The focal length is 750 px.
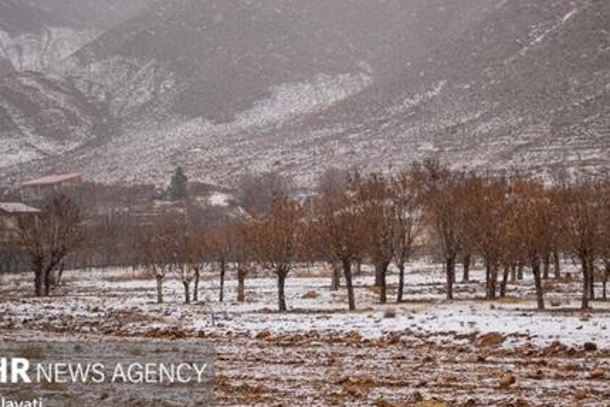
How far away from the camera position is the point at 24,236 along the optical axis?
2491 inches

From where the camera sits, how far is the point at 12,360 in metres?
24.2

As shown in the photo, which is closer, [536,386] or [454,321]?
[536,386]

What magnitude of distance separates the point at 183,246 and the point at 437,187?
2149 centimetres

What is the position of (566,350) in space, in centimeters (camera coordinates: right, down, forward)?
(854, 482, 2388)

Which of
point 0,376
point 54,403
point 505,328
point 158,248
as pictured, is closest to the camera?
point 54,403

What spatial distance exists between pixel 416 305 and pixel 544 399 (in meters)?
27.5

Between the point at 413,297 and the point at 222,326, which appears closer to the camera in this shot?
the point at 222,326

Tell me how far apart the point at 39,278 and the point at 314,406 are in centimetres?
5132

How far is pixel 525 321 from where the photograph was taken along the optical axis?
31028 mm

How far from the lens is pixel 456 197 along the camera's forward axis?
173ft

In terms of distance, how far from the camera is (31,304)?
173 feet

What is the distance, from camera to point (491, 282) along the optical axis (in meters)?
51.1

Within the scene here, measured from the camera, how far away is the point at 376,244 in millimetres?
48605

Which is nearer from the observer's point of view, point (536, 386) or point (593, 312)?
point (536, 386)

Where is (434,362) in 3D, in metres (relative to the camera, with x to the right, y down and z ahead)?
(4.04, 4.95, 23.03)

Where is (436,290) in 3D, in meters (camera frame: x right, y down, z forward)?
(10.55, 6.96, 59.43)

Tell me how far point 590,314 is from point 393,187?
22652 mm

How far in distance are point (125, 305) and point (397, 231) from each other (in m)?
19.5

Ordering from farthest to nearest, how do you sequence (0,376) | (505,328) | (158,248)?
(158,248), (505,328), (0,376)

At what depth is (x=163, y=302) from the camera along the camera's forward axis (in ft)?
173

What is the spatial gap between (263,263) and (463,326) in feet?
74.4

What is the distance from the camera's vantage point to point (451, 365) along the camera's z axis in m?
22.3
